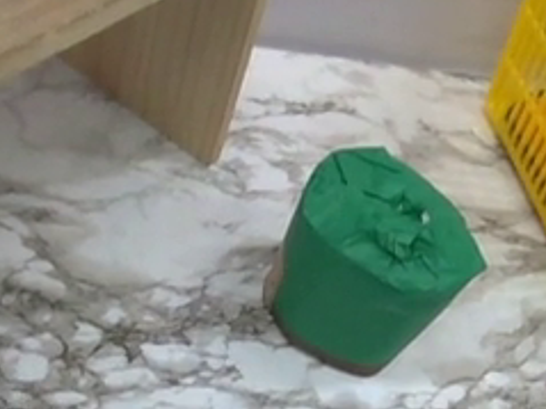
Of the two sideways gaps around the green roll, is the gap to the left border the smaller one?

No.

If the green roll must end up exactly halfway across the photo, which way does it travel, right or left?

Left.

